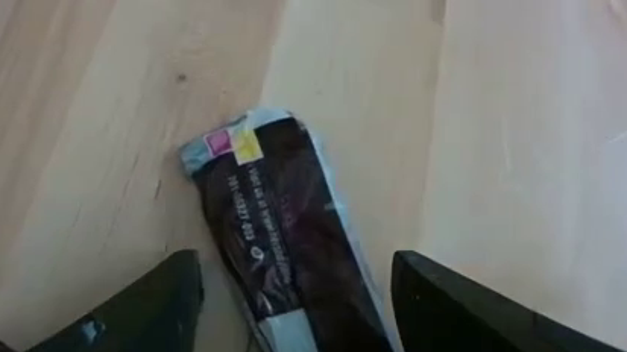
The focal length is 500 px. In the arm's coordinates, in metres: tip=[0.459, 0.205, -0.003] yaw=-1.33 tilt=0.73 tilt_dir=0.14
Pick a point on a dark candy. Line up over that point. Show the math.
Dark candy: at (286, 252)
Where the gripper would land: (307, 278)
Offset right in the picture ≈ -0.007 m
Offset up in the picture ≈ 0.003 m
Picture right, in the arm's axes = (cos(yaw), sin(yaw)) = (cos(-1.33), sin(-1.33)) = (0.238, -0.971)
Picture up, in the arm's axes = (-sin(yaw), cos(yaw)) = (0.971, 0.238)
Move = offset right × picture right + offset up × picture up = -0.007 × (0.238, -0.971) + 0.003 × (0.971, 0.238) = (0.001, 0.008) m
New position = tip + move = (0.459, 0.205) + (0.001, 0.008) = (0.460, 0.213) m
Length of the move = √(0.001² + 0.008²) = 0.008 m
Lined up before moving (within 0.02 m)? 0.008 < 0.02, so yes
